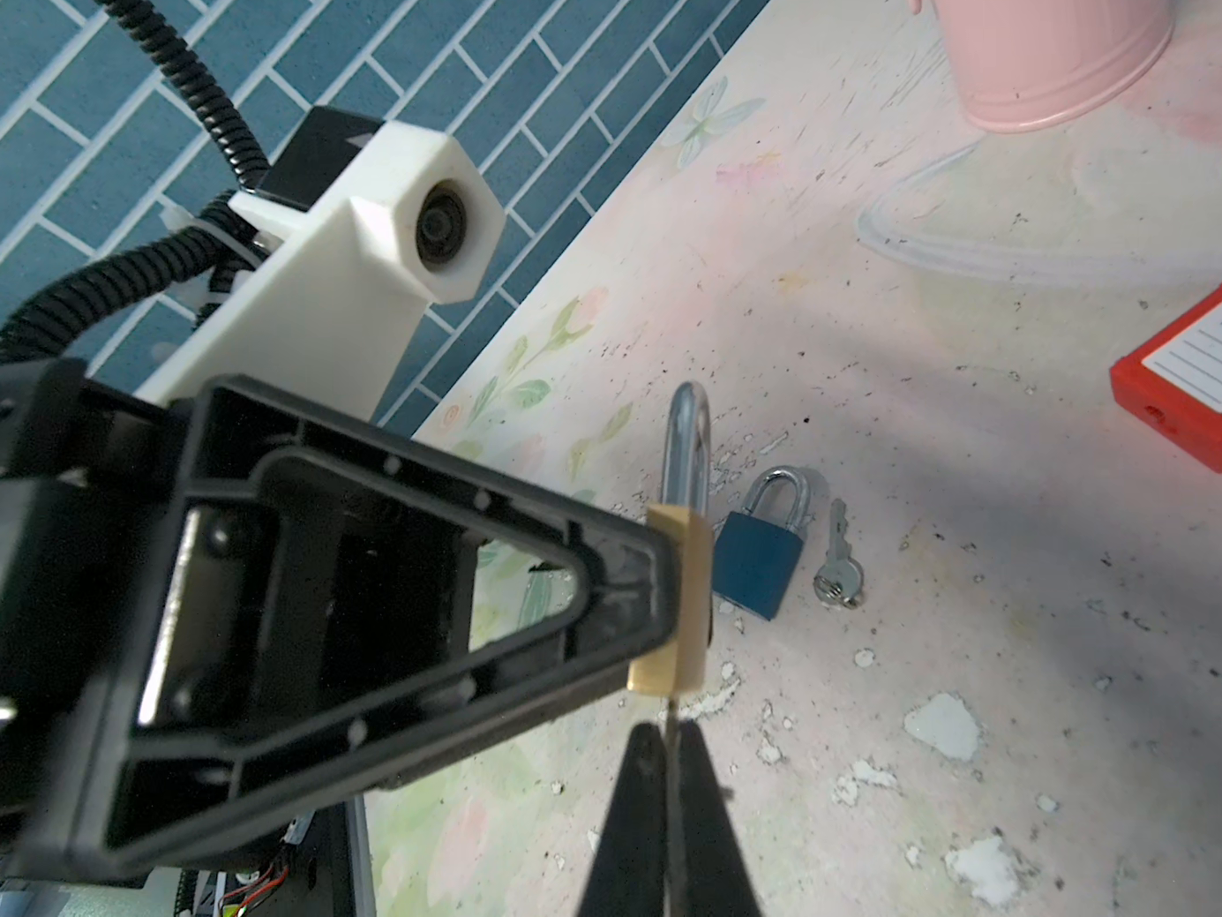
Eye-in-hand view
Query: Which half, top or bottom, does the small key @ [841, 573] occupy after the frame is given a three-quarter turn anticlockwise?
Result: Bottom.
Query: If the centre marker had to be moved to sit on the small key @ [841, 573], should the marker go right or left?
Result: Right.
